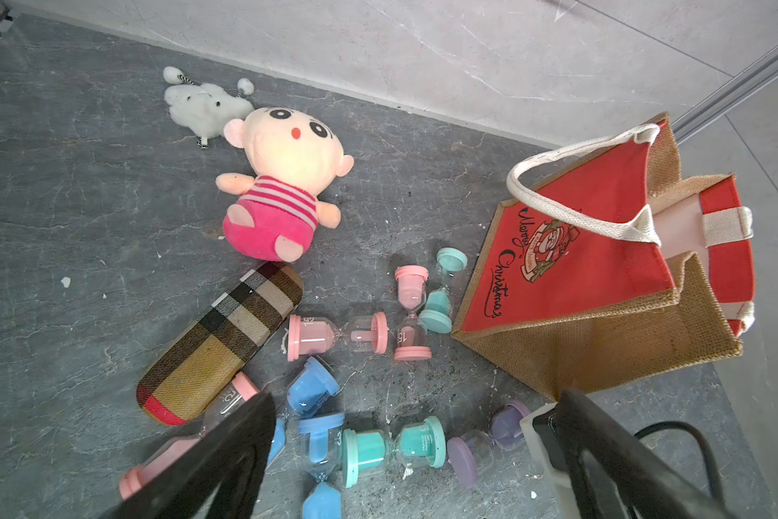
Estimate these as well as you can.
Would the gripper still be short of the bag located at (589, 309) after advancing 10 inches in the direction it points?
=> no
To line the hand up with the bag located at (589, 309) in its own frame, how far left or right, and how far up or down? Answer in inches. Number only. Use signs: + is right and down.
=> [5.9, 2.8]
